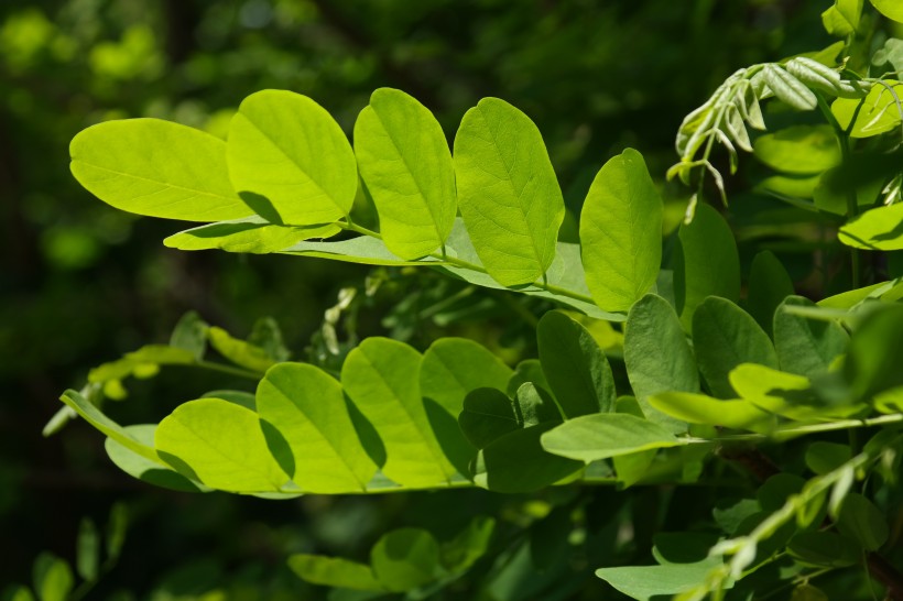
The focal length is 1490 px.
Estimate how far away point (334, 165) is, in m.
0.297
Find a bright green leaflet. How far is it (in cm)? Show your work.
Position in the image: (508, 193)
Opposite edges: (488, 98), (525, 283)
Size in the image = √((525 - 488)² + (283 - 98)²) = 189 px
Physical size ≈ 3.8 cm
Distance from the camera = focal length × physical size / size in the image = 1490 × 3.8 / 189 = 30.0 cm
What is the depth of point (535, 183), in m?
0.300
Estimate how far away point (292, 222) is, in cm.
29.8
